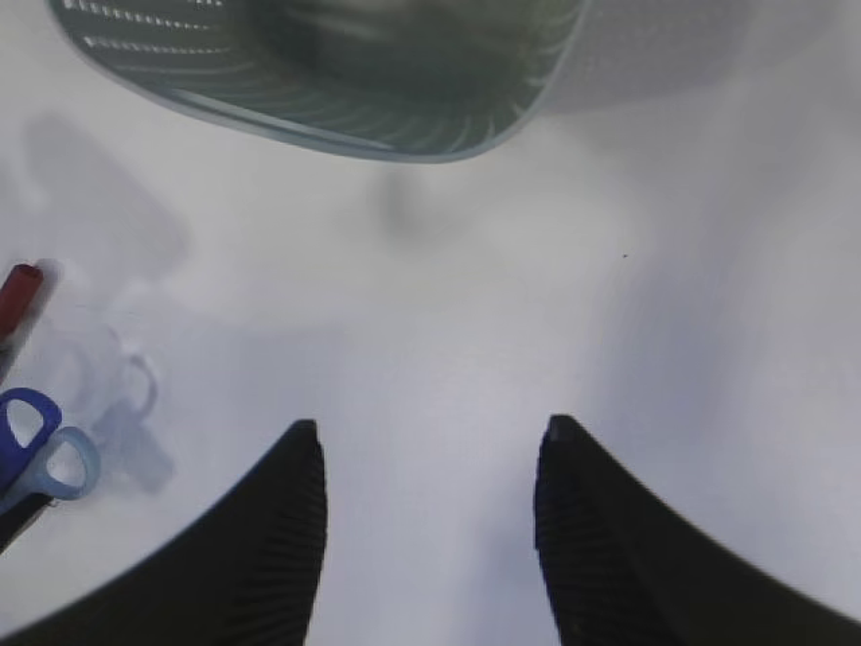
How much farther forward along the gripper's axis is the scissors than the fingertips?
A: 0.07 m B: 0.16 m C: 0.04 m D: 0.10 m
B: 0.16 m
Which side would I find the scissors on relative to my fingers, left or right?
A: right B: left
B: left
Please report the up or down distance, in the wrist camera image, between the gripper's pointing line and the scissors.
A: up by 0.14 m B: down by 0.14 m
B: down by 0.14 m
